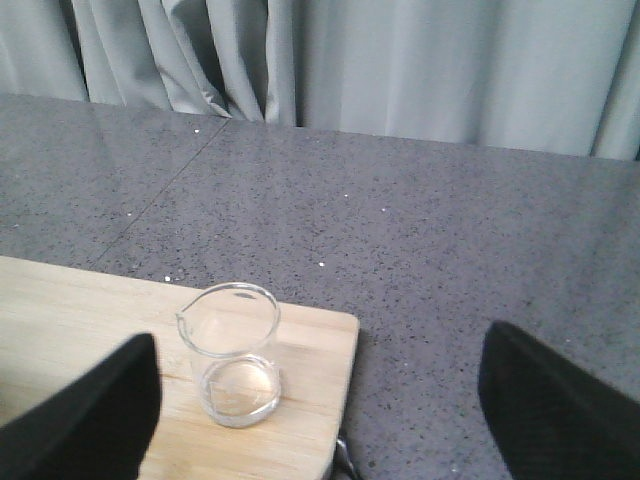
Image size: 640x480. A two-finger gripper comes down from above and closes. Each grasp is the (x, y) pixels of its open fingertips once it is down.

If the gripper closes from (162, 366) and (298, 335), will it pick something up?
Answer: Yes

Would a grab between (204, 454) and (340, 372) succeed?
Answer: No

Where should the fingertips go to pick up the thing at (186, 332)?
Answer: [[160, 365], [301, 340]]

